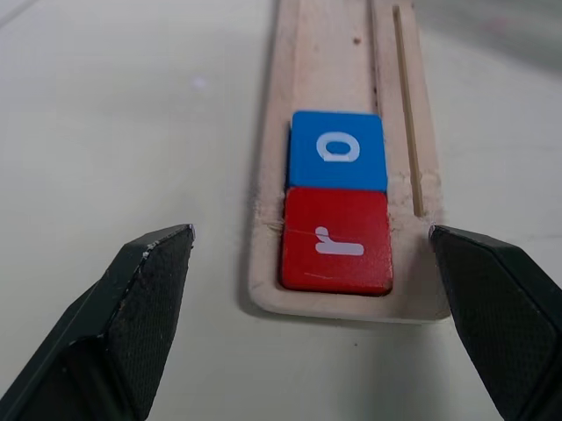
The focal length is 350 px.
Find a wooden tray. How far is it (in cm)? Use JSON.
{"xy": [348, 54], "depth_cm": 14.1}
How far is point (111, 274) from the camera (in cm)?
6.9
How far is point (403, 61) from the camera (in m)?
0.14
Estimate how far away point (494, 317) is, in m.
0.07
